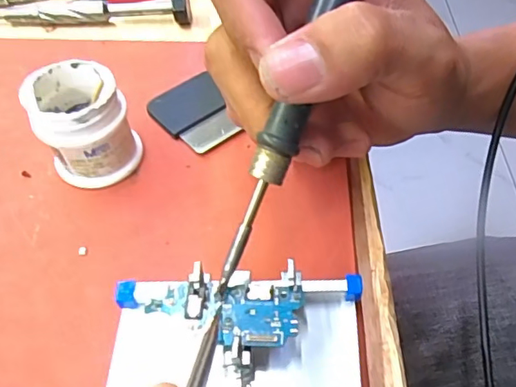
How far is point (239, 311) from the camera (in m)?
0.160
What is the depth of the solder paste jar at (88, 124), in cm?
20.3
